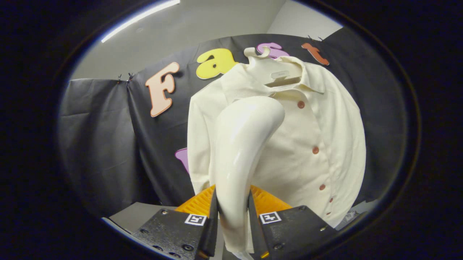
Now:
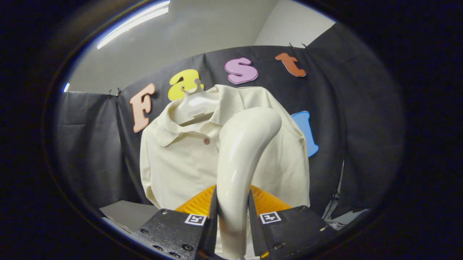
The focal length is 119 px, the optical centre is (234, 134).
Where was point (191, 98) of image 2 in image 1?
[264, 62]
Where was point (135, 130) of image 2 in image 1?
[153, 114]
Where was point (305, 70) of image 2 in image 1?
[328, 60]
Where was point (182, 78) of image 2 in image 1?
[212, 56]
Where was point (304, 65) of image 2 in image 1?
[326, 56]
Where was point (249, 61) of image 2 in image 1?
[279, 46]
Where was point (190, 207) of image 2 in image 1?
on the gripper
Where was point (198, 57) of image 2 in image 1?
[224, 39]
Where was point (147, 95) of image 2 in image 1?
[168, 74]
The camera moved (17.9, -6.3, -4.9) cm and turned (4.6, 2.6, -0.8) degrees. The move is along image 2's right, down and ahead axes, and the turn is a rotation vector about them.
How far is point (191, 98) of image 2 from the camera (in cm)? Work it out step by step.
Match in image 1: (264, 62)
Lens distortion: too large to triangulate
Depth by eye ≈ 29.3 cm
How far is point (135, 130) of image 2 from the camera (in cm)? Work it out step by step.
Match in image 1: (153, 114)
Lens distortion: too large to triangulate
Depth by eye ≈ 59.3 cm
